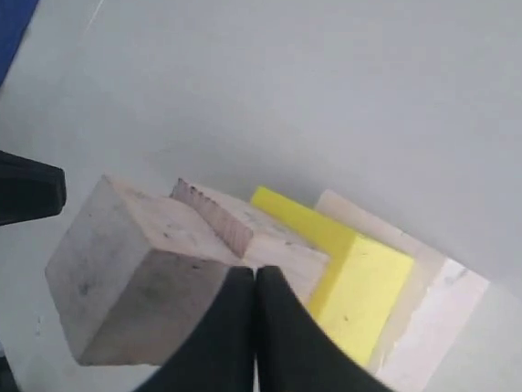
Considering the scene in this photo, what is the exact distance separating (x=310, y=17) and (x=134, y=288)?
375mm

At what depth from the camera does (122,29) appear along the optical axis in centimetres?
65.8

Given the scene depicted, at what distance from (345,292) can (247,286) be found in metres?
0.10

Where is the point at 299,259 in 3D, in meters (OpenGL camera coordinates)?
(0.014, -0.024, -0.171)

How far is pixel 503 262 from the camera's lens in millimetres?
276

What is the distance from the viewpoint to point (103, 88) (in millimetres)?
644

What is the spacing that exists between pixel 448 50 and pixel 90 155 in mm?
467

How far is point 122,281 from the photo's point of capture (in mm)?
119

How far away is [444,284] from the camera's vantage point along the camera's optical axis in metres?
0.23

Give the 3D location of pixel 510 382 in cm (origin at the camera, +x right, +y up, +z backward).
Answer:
(13.7, -10.2, -25.8)

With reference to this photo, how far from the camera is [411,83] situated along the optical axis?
1.131 feet

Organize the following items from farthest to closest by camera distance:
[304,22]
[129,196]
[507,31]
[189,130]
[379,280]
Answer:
[189,130] > [304,22] > [507,31] > [379,280] > [129,196]

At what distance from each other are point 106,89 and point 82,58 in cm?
12.5

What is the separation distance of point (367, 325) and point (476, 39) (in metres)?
0.23

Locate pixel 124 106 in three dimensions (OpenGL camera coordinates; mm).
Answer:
(-182, 120, -594)

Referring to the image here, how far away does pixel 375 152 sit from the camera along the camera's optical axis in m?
0.35

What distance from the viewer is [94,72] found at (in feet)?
2.21

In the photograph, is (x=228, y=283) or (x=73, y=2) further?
(x=73, y=2)

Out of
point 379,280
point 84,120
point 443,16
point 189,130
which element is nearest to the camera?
point 379,280

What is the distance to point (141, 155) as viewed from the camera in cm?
53.8

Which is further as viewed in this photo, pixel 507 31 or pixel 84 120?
pixel 84 120

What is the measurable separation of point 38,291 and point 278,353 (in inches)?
23.67

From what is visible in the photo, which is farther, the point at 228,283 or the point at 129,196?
the point at 129,196
